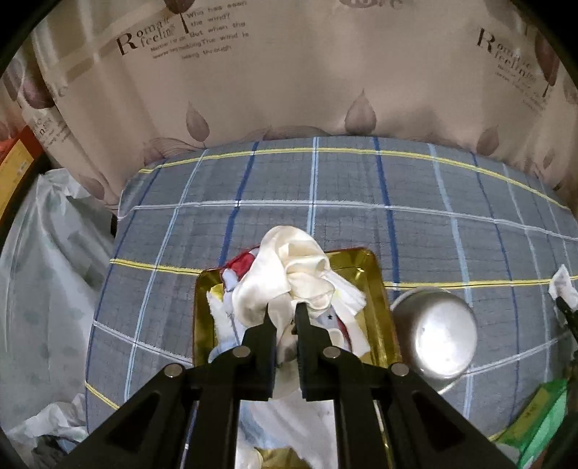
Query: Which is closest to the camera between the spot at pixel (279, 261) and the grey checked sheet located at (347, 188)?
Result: The spot at pixel (279, 261), I think.
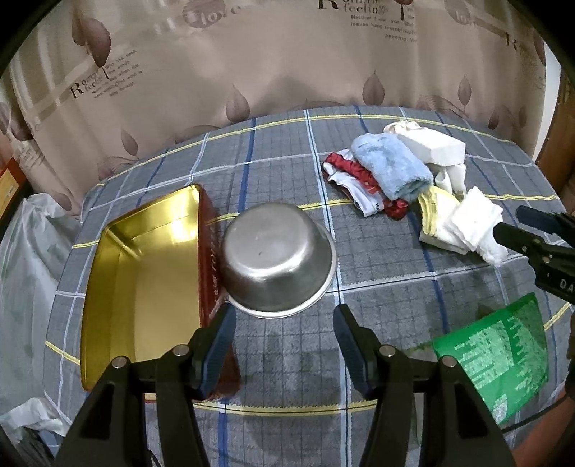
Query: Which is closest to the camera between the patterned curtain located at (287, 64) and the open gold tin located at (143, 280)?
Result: The open gold tin, I think.
